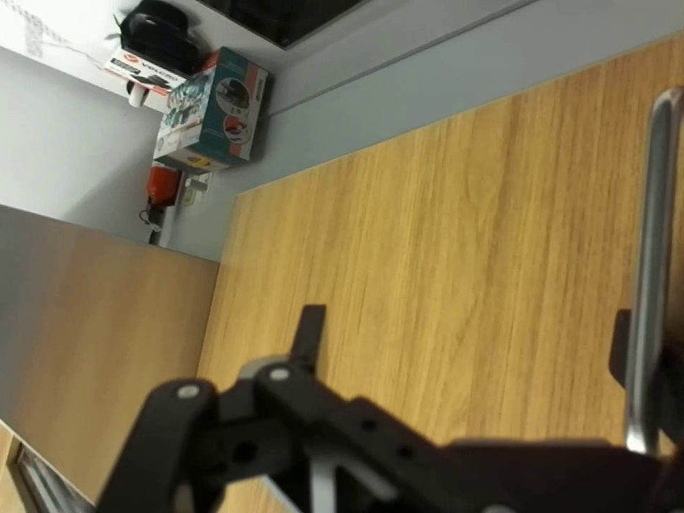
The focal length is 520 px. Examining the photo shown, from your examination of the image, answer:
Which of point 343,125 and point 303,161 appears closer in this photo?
point 343,125

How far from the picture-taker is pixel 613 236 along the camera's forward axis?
0.204 metres

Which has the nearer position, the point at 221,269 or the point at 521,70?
the point at 221,269

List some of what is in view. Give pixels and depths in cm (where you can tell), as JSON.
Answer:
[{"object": "wood-grain cabinet door", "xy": [433, 234], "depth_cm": 27.9}, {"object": "silver bar handle", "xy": [657, 234]}]

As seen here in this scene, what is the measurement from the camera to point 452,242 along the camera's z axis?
268 mm

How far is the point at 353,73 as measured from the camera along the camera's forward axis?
1072 millimetres

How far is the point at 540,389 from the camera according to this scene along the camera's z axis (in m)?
0.211

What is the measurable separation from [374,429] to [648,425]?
0.277ft

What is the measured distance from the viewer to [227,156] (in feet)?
4.133

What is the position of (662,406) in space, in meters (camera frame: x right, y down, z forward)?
(0.081, 0.038, 0.128)

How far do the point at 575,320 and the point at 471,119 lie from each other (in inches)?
4.90

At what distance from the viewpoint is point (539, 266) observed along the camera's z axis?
8.91 inches

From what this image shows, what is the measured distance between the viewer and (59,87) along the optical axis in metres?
1.604

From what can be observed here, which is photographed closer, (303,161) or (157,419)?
(157,419)

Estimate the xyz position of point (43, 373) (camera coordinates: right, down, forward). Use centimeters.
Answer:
(-22.6, 8.9, 40.6)

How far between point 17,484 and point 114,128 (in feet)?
3.618

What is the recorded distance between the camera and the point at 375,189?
328 millimetres

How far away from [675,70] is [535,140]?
0.201ft
